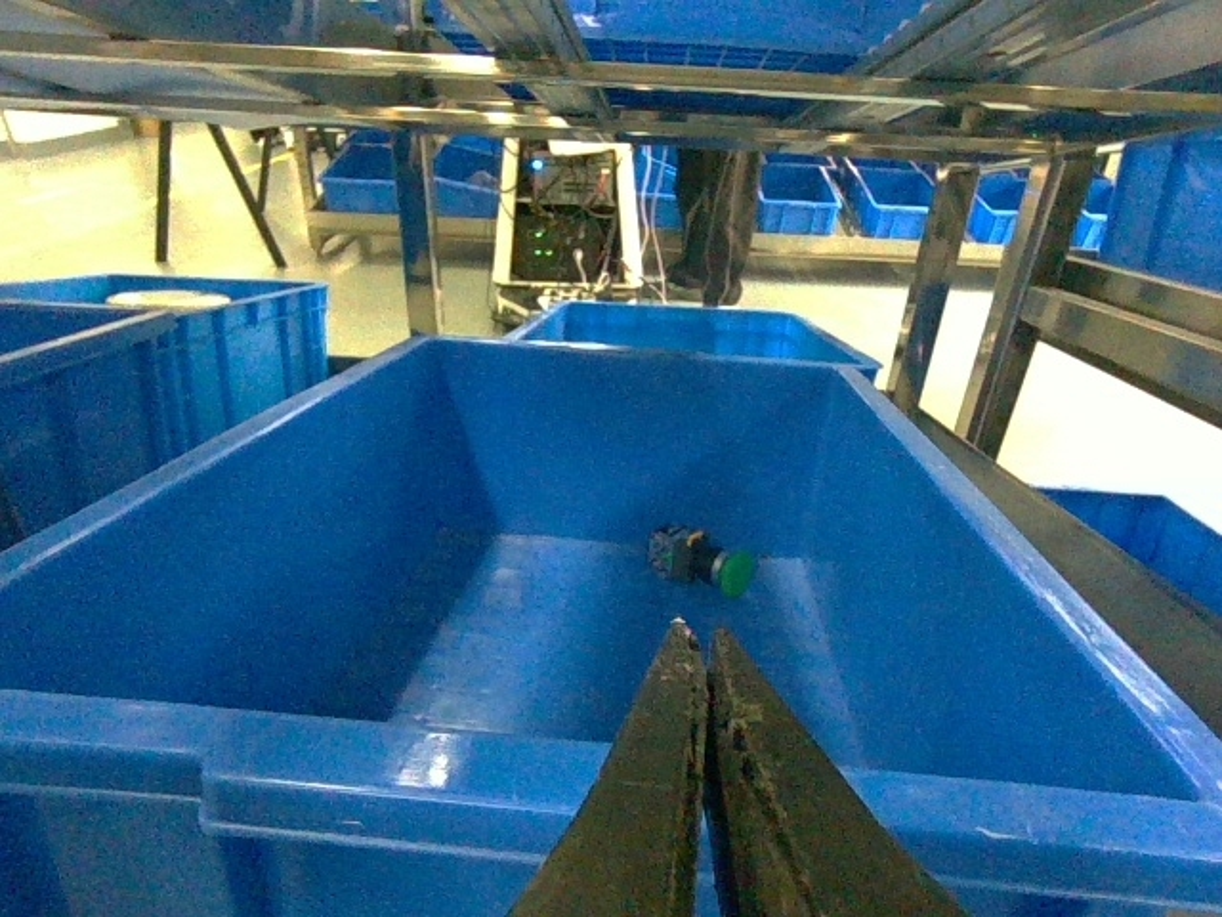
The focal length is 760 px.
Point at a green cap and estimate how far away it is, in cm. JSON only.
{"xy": [736, 574], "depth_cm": 58.1}
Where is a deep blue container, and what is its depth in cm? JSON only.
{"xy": [329, 679], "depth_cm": 45.5}
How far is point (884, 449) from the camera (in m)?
0.449
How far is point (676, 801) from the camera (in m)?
0.068
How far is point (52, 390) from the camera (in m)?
0.513
